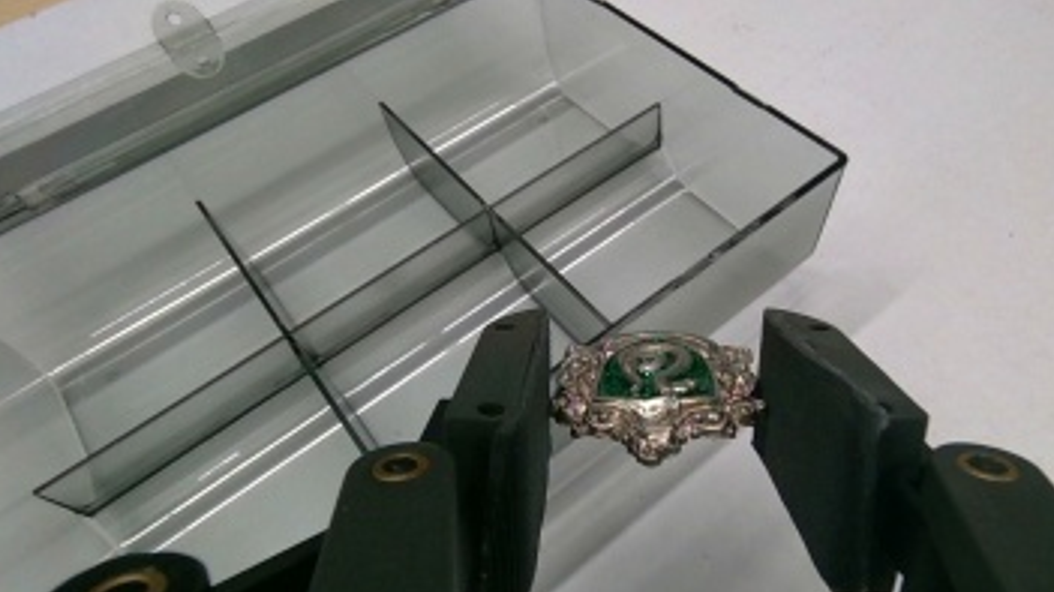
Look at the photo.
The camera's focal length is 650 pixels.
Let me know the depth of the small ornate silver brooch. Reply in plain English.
Its depth is about 9.2 cm.
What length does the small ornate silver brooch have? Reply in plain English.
I'd say 3.1 cm.
